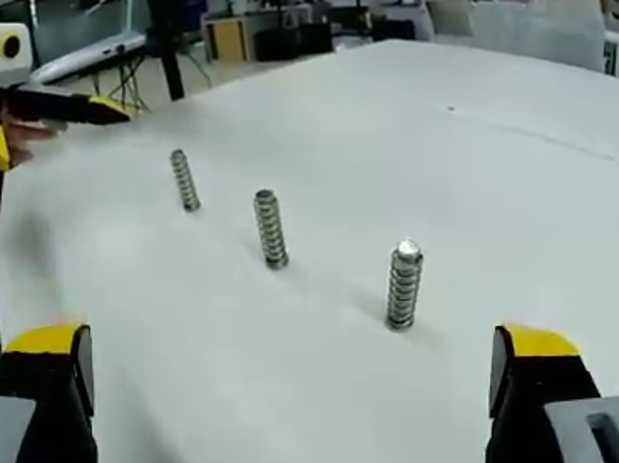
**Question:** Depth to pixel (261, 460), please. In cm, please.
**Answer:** approximately 13.9 cm

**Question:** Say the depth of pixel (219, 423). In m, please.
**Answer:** approximately 0.156 m

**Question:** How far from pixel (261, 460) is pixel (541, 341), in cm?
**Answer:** approximately 12.6 cm

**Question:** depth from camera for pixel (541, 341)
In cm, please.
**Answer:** approximately 8.7 cm

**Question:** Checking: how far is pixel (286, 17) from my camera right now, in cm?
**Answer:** approximately 455.6 cm

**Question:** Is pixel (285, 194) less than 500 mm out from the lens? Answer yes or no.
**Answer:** yes

